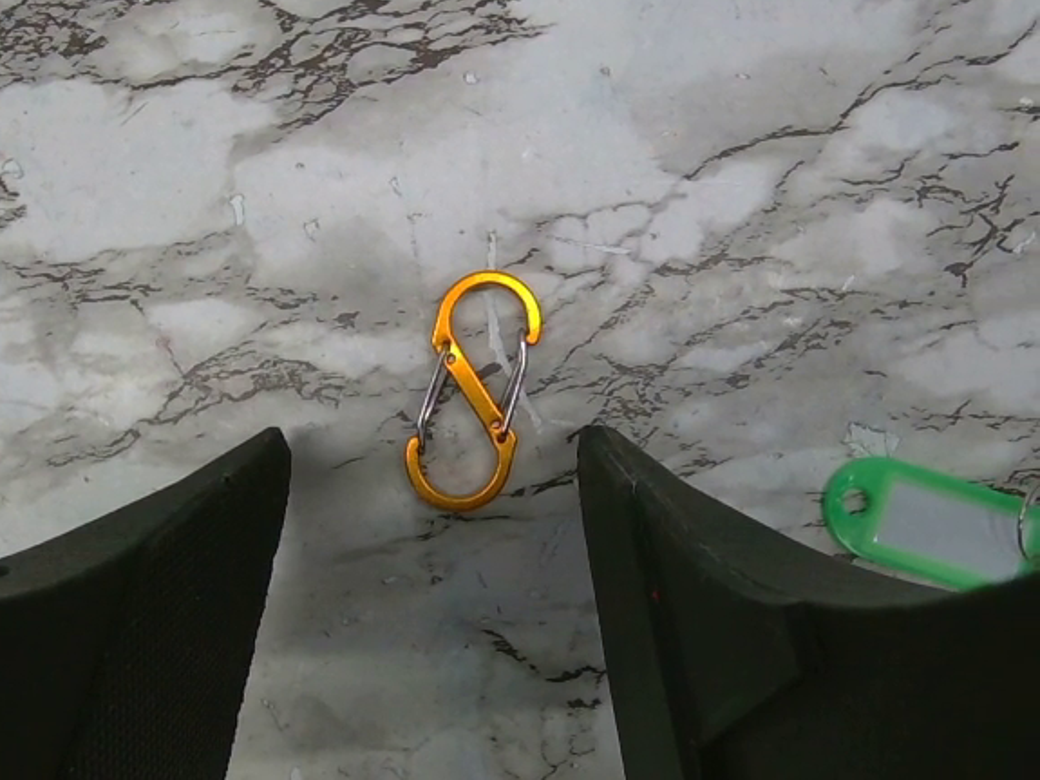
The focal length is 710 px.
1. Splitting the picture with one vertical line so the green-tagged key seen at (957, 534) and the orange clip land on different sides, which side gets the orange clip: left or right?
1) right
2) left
2
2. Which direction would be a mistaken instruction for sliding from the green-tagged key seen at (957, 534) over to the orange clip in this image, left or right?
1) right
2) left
1
